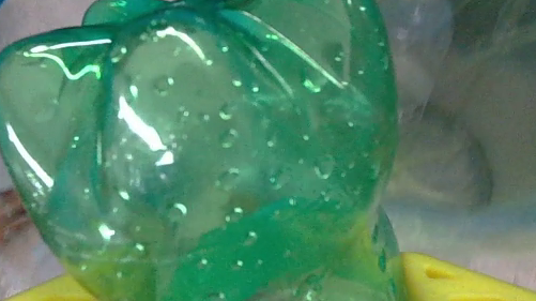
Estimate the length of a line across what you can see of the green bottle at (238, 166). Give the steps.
Physical size ≈ 5.9 cm
Opposite edges: (13, 178), (393, 159)
Size in the image = √((393 - 13)² + (178 - 159)²) = 380 px
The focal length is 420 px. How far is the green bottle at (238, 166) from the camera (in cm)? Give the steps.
Depth = focal length × physical size / size in the image = 420 × 5.9 / 380 = 6.5 cm
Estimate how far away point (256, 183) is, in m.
0.06
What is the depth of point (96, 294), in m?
0.06
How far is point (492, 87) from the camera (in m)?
0.42
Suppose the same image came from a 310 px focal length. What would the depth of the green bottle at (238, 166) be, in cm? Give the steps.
Depth = focal length × physical size / size in the image = 310 × 5.9 / 380 = 4.8 cm
